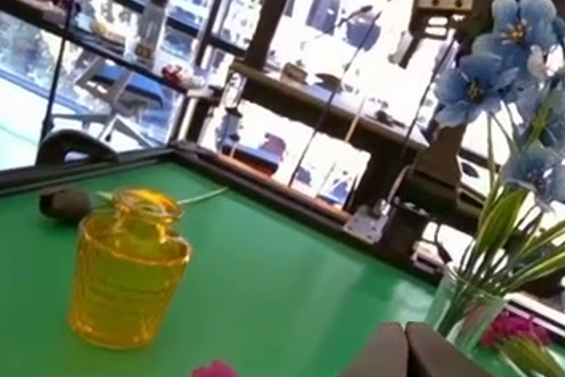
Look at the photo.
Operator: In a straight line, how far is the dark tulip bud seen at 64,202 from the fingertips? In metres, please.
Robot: roughly 0.448m
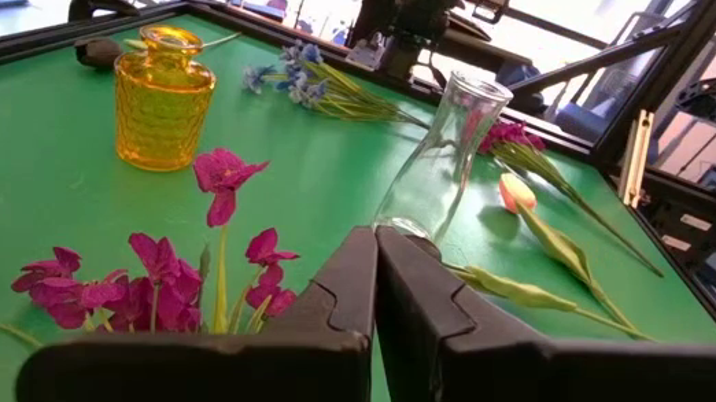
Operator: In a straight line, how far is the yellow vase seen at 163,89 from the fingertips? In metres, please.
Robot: roughly 0.252m
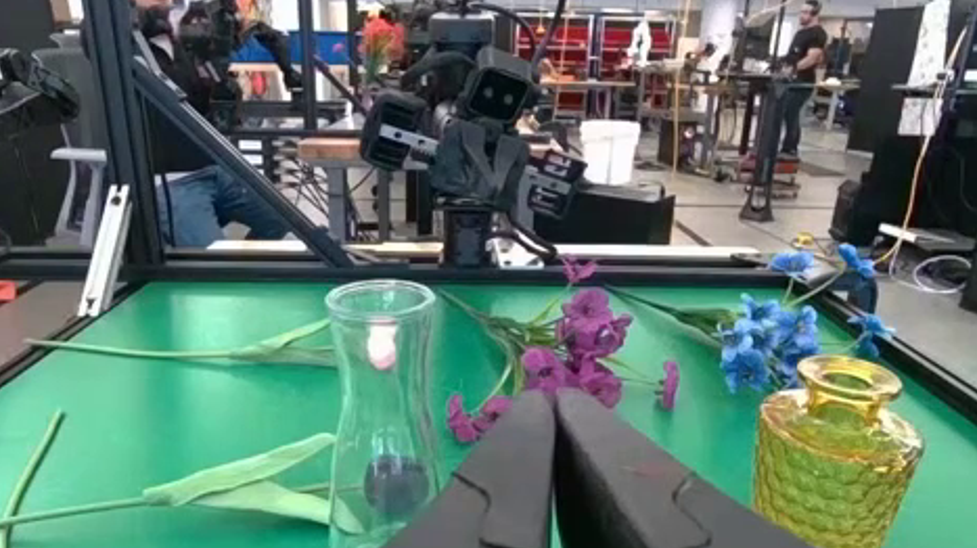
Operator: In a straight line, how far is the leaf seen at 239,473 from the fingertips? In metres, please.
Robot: roughly 0.270m
